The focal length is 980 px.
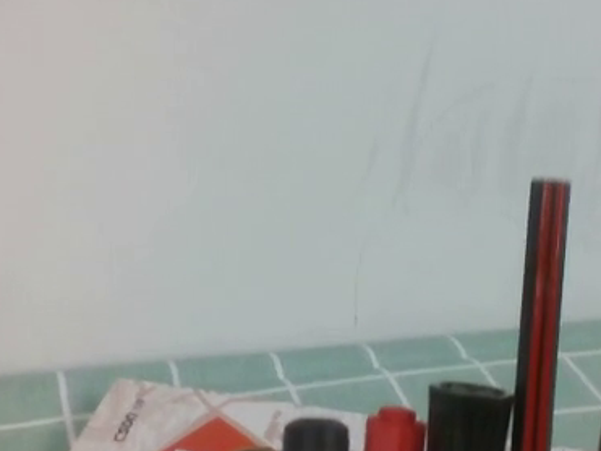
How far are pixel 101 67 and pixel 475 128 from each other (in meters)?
0.180

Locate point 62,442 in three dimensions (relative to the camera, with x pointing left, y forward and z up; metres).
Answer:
(0.097, 0.404, -0.088)

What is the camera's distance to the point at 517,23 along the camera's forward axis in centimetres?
45.5

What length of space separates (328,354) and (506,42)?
17.6 centimetres

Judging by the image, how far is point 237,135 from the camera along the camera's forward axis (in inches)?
17.16

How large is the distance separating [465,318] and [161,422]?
0.193m

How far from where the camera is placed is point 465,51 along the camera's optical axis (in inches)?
17.78

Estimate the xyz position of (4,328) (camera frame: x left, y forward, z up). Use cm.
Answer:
(13.2, 44.2, -4.6)

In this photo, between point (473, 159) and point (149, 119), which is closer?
point (149, 119)

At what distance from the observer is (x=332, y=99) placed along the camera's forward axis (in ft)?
1.451

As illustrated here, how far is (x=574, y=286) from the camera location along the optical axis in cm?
53.6

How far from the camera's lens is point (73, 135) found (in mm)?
413

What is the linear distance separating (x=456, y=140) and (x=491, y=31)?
0.177ft

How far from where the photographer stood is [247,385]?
46.2 centimetres

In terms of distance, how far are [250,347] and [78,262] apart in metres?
0.099

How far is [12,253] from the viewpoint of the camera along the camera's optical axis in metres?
0.428

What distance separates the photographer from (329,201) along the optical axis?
18.38 inches

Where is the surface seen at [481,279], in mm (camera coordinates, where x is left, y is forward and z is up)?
(-96, 515, -29)

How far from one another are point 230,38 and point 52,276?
0.132m

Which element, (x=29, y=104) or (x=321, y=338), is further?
(x=321, y=338)

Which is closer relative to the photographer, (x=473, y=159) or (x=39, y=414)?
(x=39, y=414)
